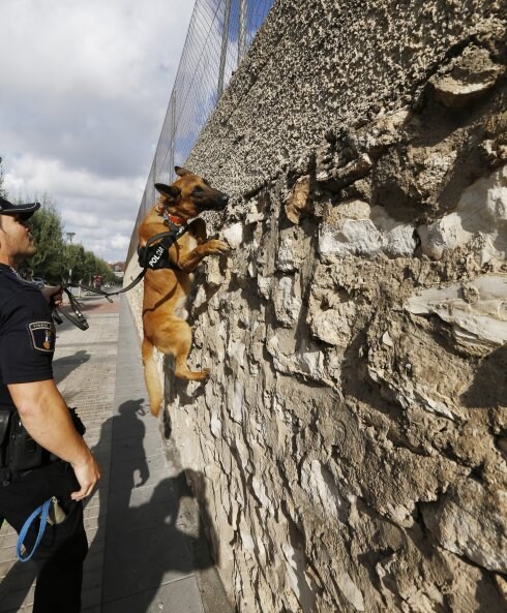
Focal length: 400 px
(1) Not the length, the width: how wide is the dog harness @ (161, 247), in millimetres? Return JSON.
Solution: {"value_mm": 227}
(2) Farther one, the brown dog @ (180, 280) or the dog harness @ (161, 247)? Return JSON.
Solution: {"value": "brown dog"}
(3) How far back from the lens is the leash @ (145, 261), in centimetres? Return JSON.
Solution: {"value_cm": 156.1}
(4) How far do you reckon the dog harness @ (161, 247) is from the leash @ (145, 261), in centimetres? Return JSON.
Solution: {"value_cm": 9.1}
